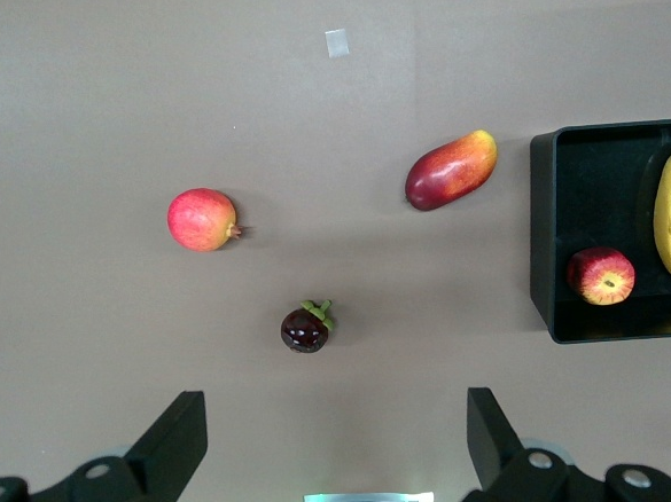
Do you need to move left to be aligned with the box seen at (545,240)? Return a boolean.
false
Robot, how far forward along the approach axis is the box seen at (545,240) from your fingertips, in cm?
roughly 34.1 cm
